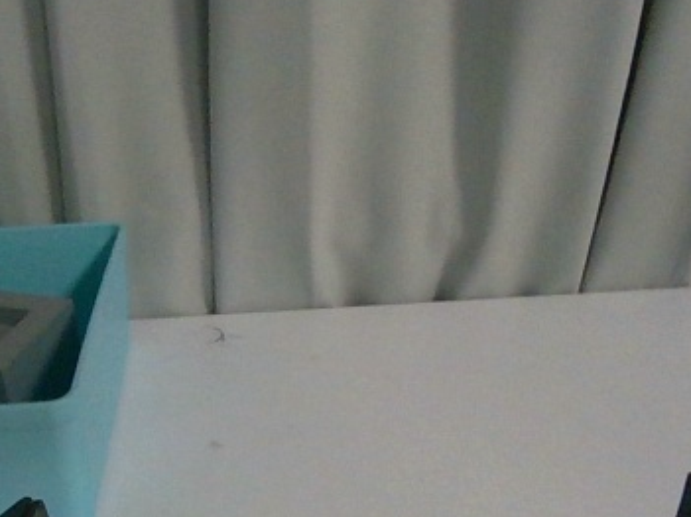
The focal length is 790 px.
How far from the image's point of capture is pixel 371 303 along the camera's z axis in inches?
28.00

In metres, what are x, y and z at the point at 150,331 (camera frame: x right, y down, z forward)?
(-0.167, 0.062, 0.656)

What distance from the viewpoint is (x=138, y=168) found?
0.608m

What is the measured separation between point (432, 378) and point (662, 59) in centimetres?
28.8

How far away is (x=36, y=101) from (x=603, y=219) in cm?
47.2

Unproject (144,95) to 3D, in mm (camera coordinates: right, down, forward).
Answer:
(-150, -121, 583)

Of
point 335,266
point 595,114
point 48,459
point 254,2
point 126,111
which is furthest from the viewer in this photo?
point 335,266

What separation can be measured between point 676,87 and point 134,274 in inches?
17.56

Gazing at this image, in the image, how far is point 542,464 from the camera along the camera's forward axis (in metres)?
0.519

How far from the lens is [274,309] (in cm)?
69.1

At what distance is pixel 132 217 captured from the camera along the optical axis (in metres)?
0.625

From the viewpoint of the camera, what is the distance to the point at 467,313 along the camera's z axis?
0.699m

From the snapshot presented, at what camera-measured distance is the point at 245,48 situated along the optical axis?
0.559 m

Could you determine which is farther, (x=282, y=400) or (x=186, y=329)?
(x=186, y=329)

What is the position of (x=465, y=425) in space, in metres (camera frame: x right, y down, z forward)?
(0.084, 0.118, 0.553)

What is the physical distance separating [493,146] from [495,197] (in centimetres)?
4.3

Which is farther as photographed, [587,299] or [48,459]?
[587,299]

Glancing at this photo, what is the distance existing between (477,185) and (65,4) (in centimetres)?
34.4

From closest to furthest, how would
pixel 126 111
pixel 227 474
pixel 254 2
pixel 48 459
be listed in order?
pixel 48 459 → pixel 227 474 → pixel 254 2 → pixel 126 111

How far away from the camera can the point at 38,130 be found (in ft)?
1.904

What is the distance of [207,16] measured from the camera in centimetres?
56.0

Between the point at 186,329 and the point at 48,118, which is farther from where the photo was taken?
the point at 186,329

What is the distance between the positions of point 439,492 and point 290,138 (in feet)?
0.918
